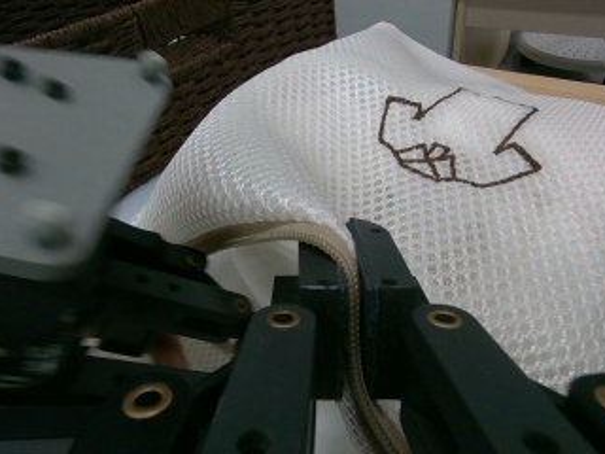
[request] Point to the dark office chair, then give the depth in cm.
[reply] I can't spot any dark office chair.
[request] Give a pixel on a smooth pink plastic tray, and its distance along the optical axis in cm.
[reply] I can't answer that: there isn't a smooth pink plastic tray in the photo.
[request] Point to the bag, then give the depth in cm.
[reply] (473,235), 13.2 cm
